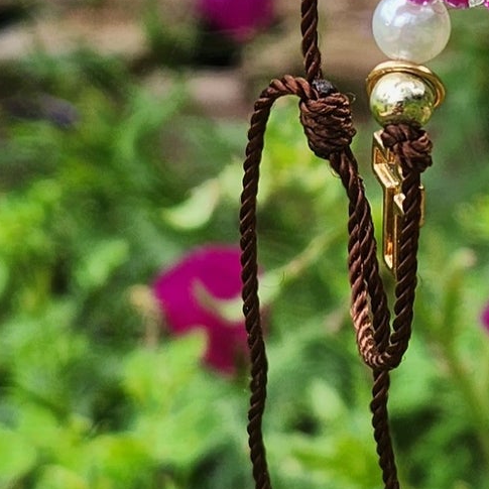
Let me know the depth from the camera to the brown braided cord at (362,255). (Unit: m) Approximately 0.186 meters.
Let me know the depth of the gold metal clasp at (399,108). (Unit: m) Approximately 0.185 meters.
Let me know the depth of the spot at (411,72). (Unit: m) Approximately 0.185 meters.
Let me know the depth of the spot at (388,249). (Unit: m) Approximately 0.191 meters.
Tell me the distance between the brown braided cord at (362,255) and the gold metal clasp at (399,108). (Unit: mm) Approximately 14 millimeters.
